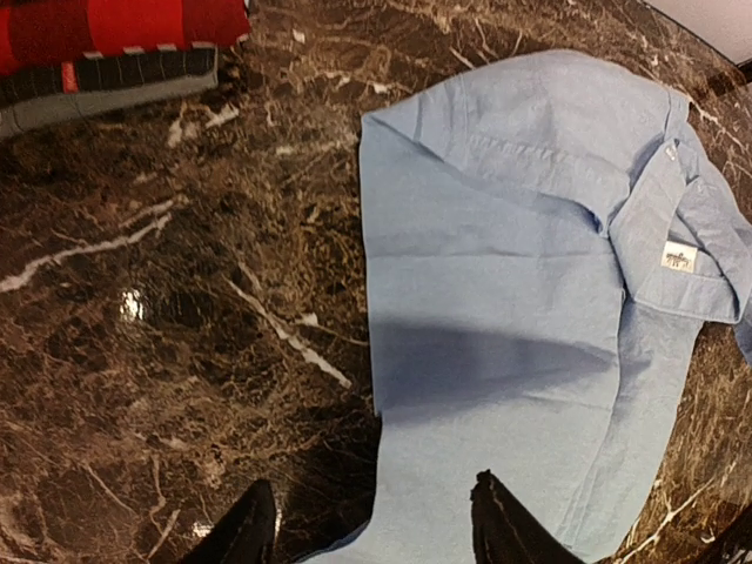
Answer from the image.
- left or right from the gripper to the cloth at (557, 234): right
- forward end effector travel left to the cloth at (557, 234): 170 mm
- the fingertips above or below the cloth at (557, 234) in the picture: below
